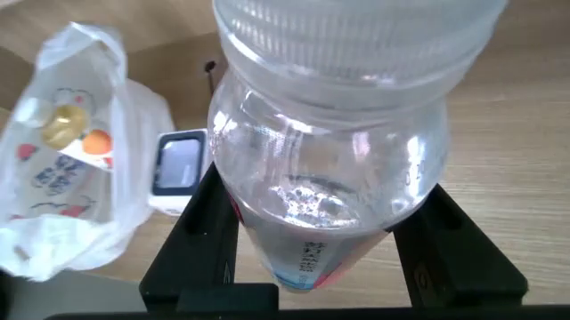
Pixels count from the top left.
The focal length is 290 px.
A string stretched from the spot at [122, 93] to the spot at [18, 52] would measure 23.0 in.
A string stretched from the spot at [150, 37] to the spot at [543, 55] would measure 26.2 in.
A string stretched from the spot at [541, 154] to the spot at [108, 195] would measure 24.5 in.
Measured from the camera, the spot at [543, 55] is 13.3 in away.
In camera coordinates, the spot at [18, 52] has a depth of 29.6 in.
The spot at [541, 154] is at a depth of 11.8 in.
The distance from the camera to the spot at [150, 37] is 24.4 in.
